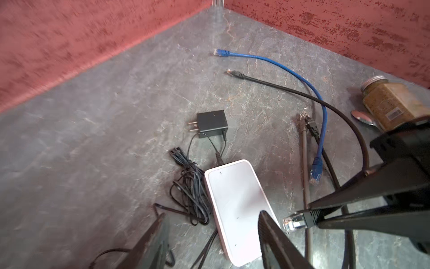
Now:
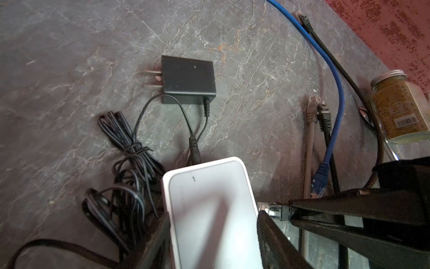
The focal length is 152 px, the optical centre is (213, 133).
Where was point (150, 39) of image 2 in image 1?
[188, 105]
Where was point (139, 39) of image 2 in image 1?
[183, 107]
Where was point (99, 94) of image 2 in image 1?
[168, 140]
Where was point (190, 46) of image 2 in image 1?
[210, 103]
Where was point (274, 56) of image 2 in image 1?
[267, 93]
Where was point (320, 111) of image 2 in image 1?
[307, 122]
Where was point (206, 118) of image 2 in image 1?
[225, 141]
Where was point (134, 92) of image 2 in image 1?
[184, 135]
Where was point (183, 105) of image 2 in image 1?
[210, 137]
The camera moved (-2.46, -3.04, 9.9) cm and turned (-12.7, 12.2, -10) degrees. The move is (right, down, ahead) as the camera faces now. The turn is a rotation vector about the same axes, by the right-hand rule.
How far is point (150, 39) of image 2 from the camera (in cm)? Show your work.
Match in image 1: (188, 105)
Lens distortion: small, but non-square pixels can throw off triangulation
Depth: about 16.8 cm
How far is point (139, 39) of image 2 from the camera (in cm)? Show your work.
Match in image 1: (183, 107)
Lens distortion: small, but non-square pixels can throw off triangulation
Depth: about 16.3 cm
